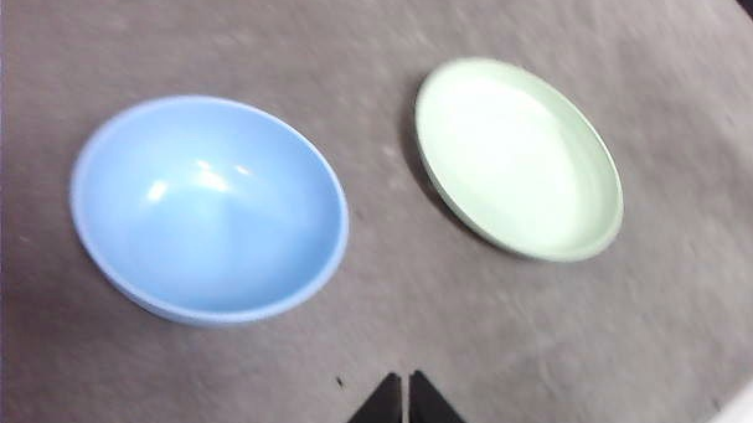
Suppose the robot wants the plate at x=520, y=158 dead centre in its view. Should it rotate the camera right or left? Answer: Right.
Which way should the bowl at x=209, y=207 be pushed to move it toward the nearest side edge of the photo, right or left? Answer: Left.
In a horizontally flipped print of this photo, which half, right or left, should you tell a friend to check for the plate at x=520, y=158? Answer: Left.
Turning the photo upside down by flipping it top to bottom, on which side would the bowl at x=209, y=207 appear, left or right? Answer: Left.
